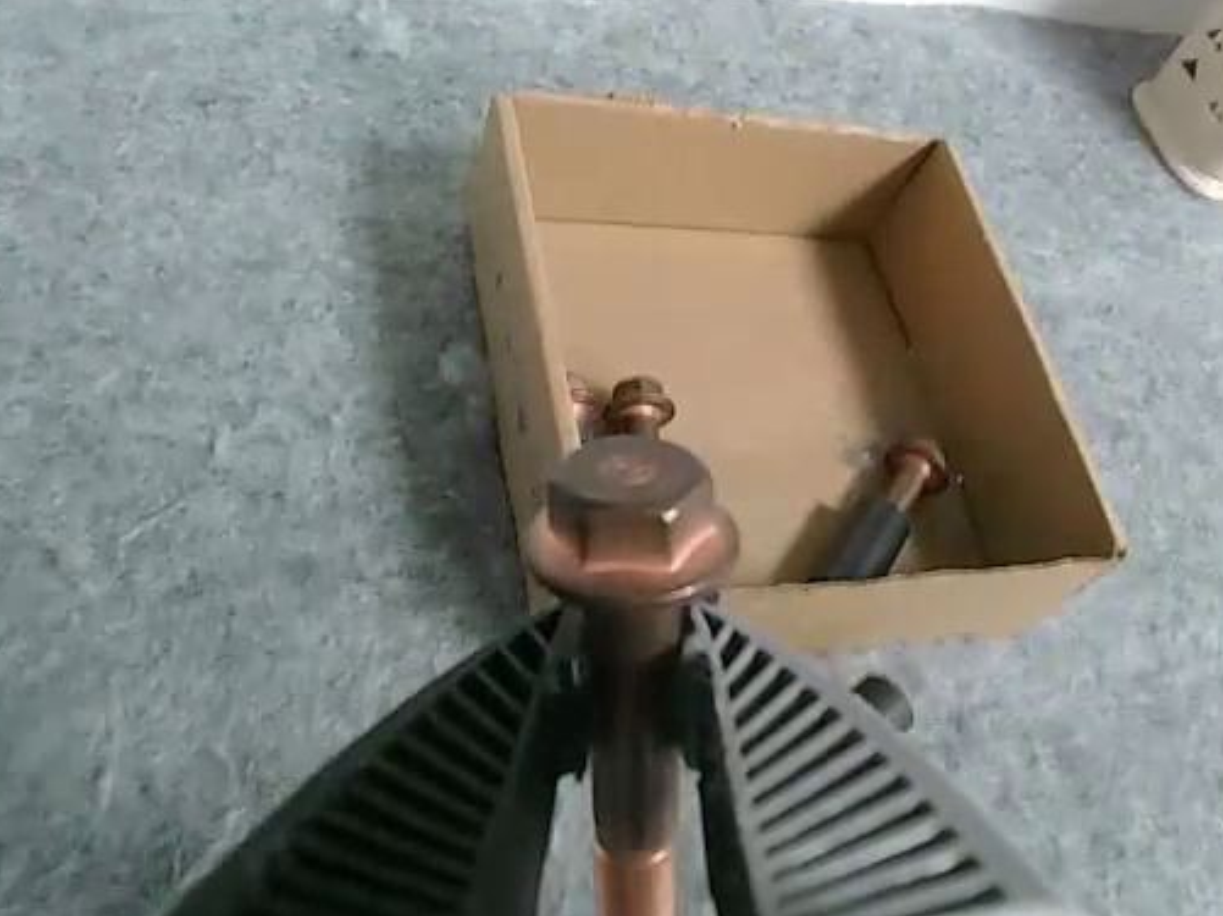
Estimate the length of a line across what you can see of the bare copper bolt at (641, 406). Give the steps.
Real size ≈ 1.9 cm
Opposite edges: (609, 406), (674, 406)
Size in the image = 674 − 609 = 65 px
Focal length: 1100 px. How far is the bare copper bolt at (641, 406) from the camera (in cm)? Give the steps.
Distance = focal length × real size / size in the image = 1100 × 1.9 / 65 = 32.2 cm
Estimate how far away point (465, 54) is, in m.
0.389
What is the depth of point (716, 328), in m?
0.359
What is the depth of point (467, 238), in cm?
34.7
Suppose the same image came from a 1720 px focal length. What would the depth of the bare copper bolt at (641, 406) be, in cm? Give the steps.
Distance = focal length × real size / size in the image = 1720 × 1.9 / 65 = 50.3 cm
